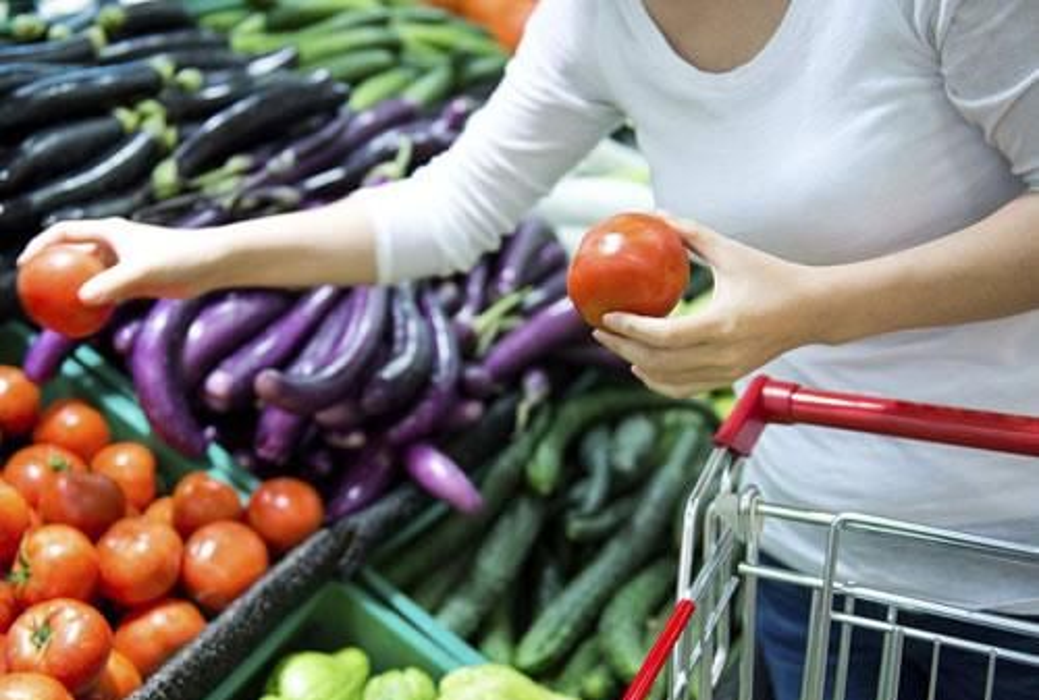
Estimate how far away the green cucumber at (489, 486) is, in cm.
227.1
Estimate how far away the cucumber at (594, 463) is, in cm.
238.9
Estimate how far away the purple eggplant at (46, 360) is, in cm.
208.8
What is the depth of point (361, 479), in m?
2.131
